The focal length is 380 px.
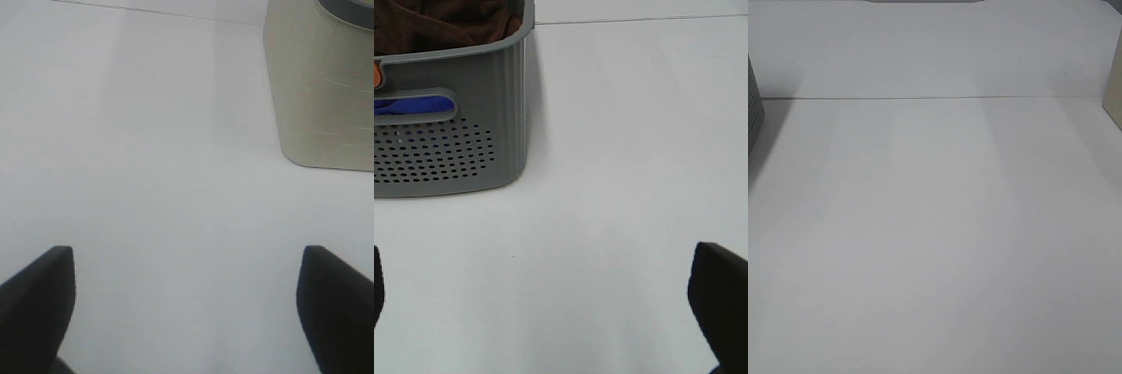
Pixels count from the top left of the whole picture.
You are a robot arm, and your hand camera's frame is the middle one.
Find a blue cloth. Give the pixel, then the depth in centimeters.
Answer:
(407, 105), 32.8 centimeters

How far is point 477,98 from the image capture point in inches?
12.73

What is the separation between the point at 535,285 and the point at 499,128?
6.08 inches

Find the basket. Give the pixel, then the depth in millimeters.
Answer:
(422, 149), 361 millimeters

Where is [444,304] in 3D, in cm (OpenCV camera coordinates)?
(-10.9, 10.9, 36.0)

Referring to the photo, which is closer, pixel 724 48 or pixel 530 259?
pixel 530 259

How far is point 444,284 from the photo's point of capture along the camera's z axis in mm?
372

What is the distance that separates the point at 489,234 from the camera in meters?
0.408

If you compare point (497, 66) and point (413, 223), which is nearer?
point (497, 66)

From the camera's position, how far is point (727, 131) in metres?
0.517

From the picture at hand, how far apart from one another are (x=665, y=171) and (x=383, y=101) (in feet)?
1.051

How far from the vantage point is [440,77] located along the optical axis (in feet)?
0.968

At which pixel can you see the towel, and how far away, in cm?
[430, 23], 41.2 cm

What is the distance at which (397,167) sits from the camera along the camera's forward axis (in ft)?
1.245

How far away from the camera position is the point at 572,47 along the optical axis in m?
0.633

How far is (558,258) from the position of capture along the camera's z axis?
39.3cm

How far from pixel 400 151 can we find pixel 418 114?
1.91 inches

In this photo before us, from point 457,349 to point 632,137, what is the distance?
0.322 metres

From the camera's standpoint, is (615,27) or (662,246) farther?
(615,27)

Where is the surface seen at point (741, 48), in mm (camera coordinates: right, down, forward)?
(292, -225, 641)
